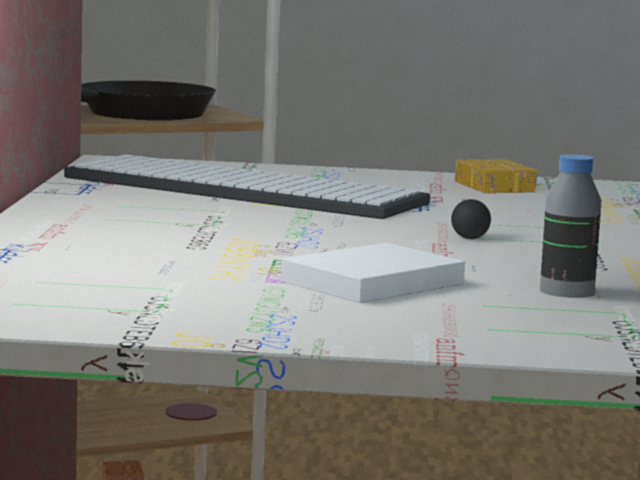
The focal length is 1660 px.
| shallower of the spot at pixel (392, 250) and the keyboard at (251, 186) | The spot at pixel (392, 250). |
| which farther the box at (495, 176) or the bottle at (571, 231) | The box. |
| the spot at pixel (560, 181) or the ball at (471, 219) nearer camera | The spot at pixel (560, 181). |
| farther from lens, the spot at pixel (362, 208) or the spot at pixel (188, 350) | The spot at pixel (362, 208). |
| the spot at pixel (194, 98) camera distance | 9 feet. |
